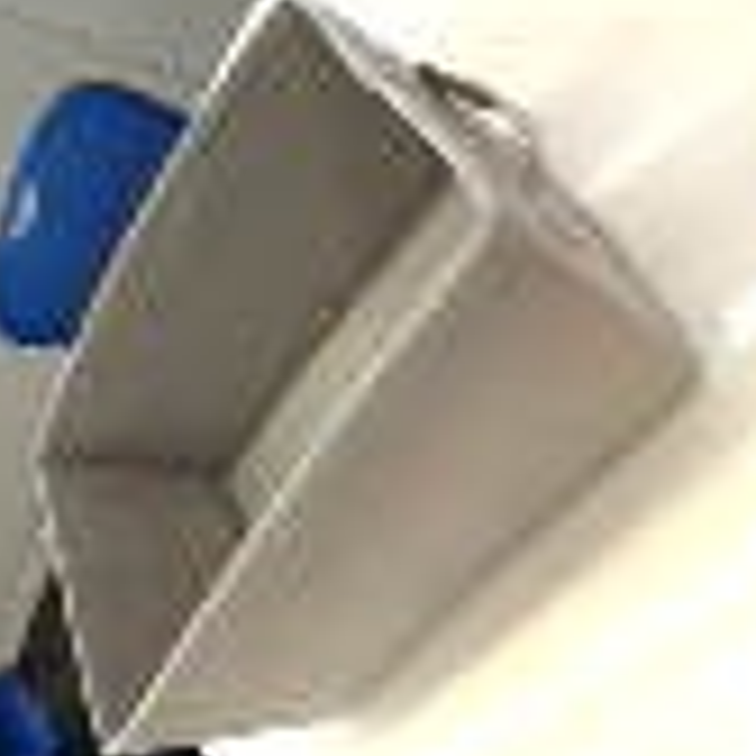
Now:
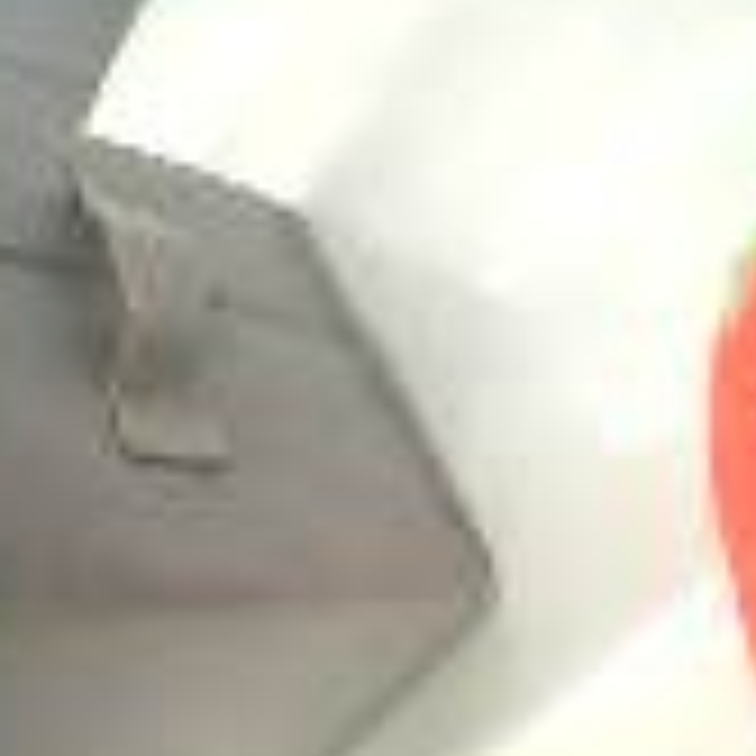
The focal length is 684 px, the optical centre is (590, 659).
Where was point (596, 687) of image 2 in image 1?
out of view
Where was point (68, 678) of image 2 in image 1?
[511, 319]
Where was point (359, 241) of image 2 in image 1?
[565, 154]
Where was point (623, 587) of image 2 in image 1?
out of view
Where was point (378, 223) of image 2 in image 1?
[582, 142]
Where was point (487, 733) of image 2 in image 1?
[687, 475]
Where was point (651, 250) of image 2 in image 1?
out of view
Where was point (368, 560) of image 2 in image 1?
[646, 319]
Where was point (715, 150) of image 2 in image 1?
out of view
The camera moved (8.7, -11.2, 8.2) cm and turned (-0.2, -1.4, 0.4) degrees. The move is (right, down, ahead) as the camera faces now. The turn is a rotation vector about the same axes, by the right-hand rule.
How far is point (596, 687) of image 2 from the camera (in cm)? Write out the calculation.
In image 1: out of view, so can't triangulate
Depth by eye ≈ 20.3 cm
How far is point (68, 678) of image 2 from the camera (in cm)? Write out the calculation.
In image 1: (511, 319)
Lens distortion: too large to triangulate
Depth by eye ≈ 12.0 cm
